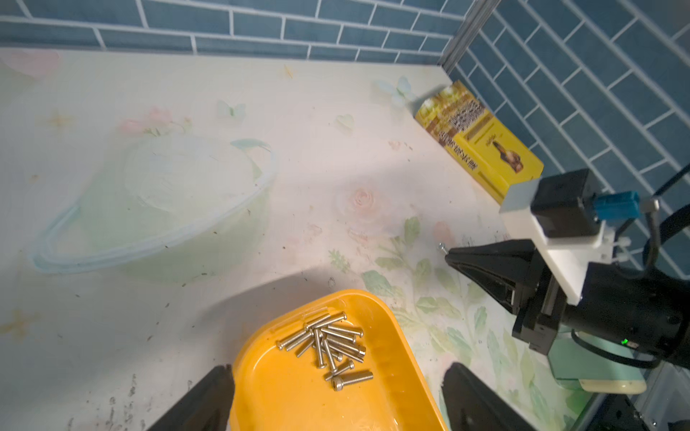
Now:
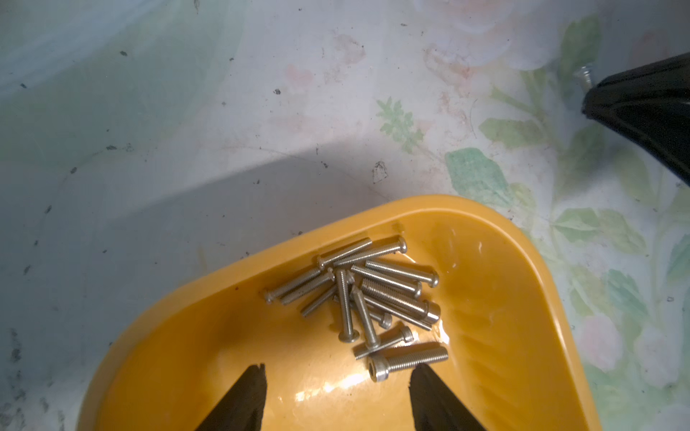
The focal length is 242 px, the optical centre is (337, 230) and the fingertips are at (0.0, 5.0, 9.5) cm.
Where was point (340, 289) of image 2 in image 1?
[316, 340]
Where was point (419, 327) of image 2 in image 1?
[357, 360]
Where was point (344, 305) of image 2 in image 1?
[318, 349]
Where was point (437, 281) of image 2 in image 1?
[362, 334]
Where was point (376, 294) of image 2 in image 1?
[334, 343]
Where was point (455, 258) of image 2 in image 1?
[370, 323]
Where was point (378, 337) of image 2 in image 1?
[336, 367]
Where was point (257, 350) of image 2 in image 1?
[273, 377]
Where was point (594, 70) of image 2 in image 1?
[420, 236]
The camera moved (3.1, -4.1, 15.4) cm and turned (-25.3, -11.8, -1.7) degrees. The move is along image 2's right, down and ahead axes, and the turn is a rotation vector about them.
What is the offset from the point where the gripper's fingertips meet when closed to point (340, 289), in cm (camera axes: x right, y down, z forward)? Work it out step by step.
In image 1: (316, 340)
Lens distortion: small, but non-square pixels can throw off triangulation
Depth by eye ~ 13.6 cm
Right of the camera ~ 0.2 cm
Down from the camera ~ 3.1 cm
From the fingertips = (right, down, depth) - fingertips = (0.2, 3.1, 13.6) - (0.0, 5.0, 9.5) = (0.2, -1.9, 4.1) cm
If I closed now, would that point be between the fingertips? no
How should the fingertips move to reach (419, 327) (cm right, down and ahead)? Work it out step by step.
In image 1: (357, 360)
Lens distortion: small, but non-square pixels can throw off triangulation
Depth by eye ~ 14.2 cm
Right of the camera ~ 4.9 cm
Down from the camera ~ 5.3 cm
From the fingertips = (right, down, depth) - fingertips = (4.9, 5.3, 14.2) - (0.0, 5.0, 9.5) = (4.9, 0.3, 4.7) cm
If I closed now, would that point be between the fingertips? no
